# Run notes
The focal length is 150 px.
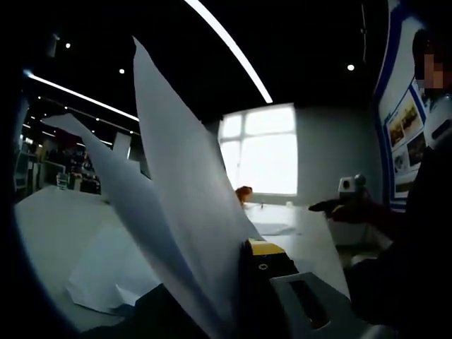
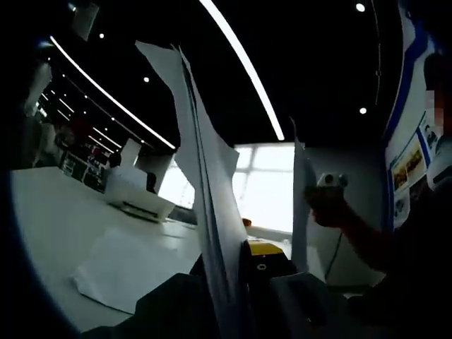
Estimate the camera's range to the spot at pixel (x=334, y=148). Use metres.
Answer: 2.45
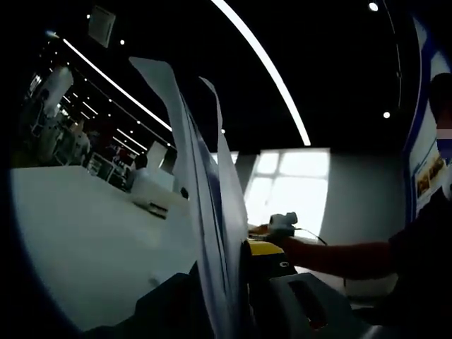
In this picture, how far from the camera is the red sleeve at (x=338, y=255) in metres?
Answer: 0.26
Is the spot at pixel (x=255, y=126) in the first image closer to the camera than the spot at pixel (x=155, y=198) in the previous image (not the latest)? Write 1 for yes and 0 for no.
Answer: 0
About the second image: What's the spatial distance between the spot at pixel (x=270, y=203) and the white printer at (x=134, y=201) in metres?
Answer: 2.28
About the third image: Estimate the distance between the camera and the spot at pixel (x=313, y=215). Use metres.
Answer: 2.18
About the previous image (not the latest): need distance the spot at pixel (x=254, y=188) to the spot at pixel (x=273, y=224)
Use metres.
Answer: 0.81
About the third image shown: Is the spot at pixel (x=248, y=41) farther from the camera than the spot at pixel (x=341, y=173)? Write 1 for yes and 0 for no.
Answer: 0
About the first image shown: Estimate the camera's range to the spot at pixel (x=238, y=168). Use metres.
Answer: 2.91
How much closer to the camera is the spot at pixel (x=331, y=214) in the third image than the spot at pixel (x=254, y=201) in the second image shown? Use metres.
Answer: 0.72
